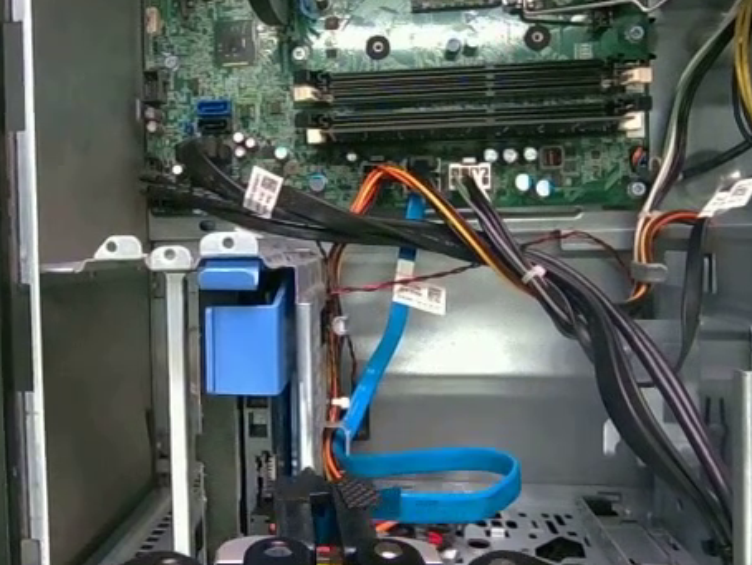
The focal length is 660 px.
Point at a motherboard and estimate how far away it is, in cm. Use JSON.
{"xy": [351, 12], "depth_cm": 32.6}
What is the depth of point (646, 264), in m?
0.284
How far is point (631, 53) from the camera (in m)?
0.305
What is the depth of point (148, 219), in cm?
35.0
